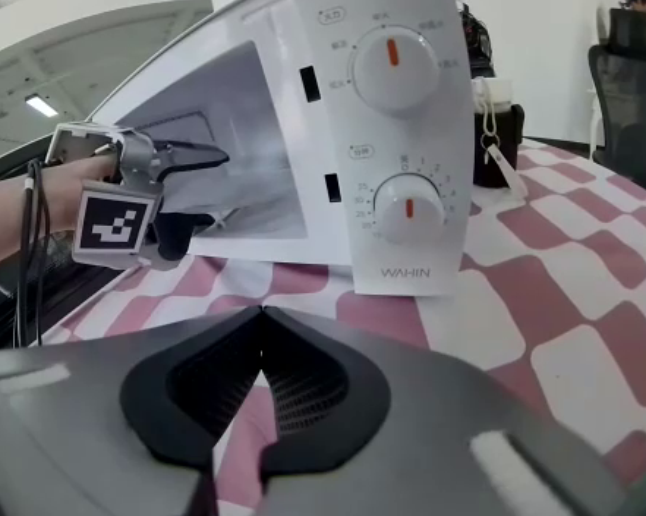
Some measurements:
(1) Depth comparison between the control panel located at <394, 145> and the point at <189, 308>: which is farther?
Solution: point at <189, 308>
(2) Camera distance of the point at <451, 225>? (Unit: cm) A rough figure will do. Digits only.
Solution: 14
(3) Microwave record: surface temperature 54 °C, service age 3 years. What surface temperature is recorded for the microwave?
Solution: The microwave's recorded surface temperature is 54 °C.
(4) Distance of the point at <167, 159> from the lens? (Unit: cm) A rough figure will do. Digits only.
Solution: 17
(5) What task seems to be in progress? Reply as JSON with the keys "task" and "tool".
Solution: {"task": "reaching into or handling the open microwave", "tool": "hand-held gripper"}
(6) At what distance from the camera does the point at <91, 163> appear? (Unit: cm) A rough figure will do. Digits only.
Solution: 11
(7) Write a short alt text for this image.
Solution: A wrist-camera view of a white appliance with two dials on a checkered tablecloth, with a second gripper reaching in from the left.
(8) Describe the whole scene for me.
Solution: A white microwave with two round dials stands on a table covered in a pink and white checkered cloth. A gripper with a black and white square marker is at its open cavity on the left, with a person's arm behind it, while the dark jaws of another gripper fill the foreground. An office chair is partly visible in the background on the right.
